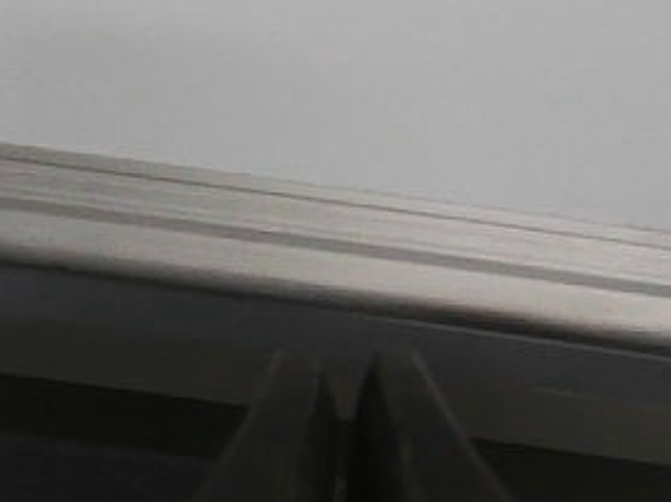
distance from the surface at x=542, y=339 to the surface at x=606, y=220 is roughly 0.02m
The estimated depth of the surface at x=206, y=291 from the camera is 0.20m.
The camera depth at the surface at x=20, y=98 is 0.20m.
The estimated depth of the surface at x=401, y=86 from the camera is 0.20m.
Between the surface at x=567, y=1 and the surface at x=435, y=254, the distance is 0.05m.
The 3D distance between the surface at x=401, y=86 and the surface at x=206, y=291 comes to 0.05m.
